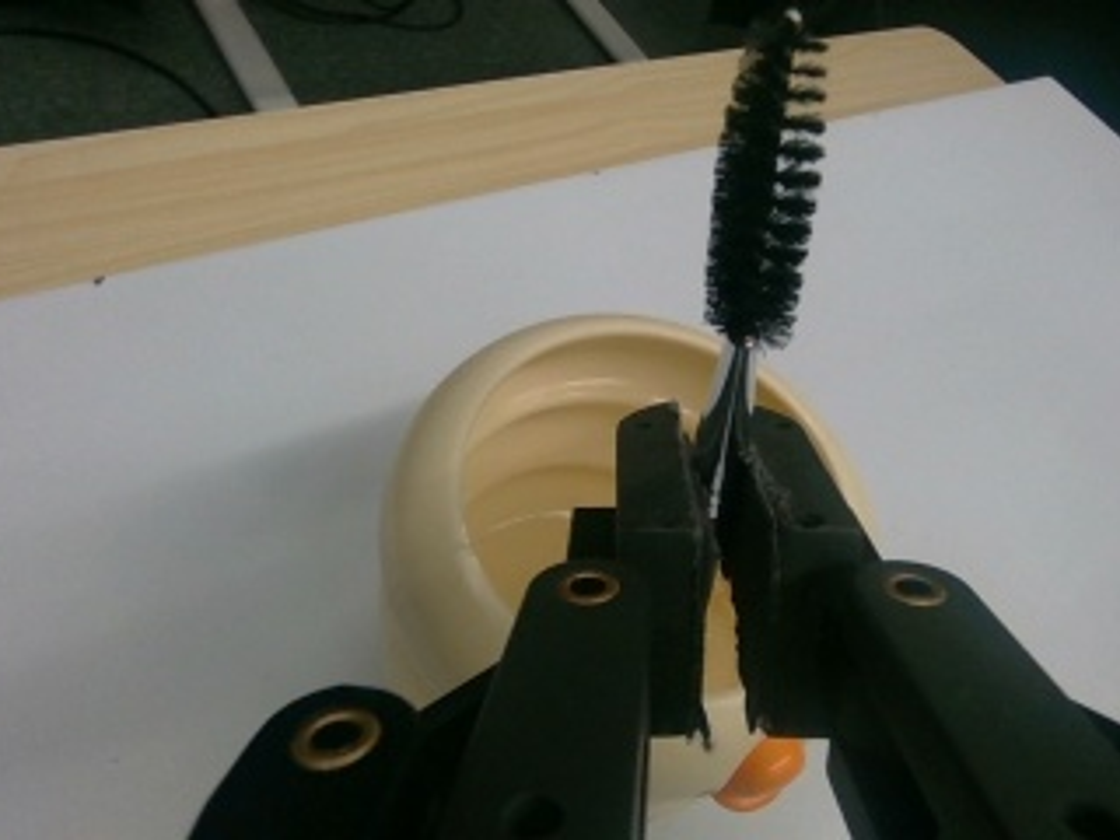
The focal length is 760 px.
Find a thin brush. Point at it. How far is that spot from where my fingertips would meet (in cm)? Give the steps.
Where the fingertips would meet: pixel (702, 470), depth ≈ 11.4 cm
Thin brush: pixel (768, 180), depth ≈ 8.7 cm
Ahead = object depth - fingertip depth = 8.7 - 11.4 = -2.7 cm
Right of the fingertips ≈ 0.5 cm
Down from the fingertips ≈ -3.5 cm
Distance = √(ahead² + right² + down²) = √((-2.7)² + 0.5² + (-3.5)²) = 4.4 cm
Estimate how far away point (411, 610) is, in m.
0.131
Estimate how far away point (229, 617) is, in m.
0.206
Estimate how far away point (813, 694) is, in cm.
8.2
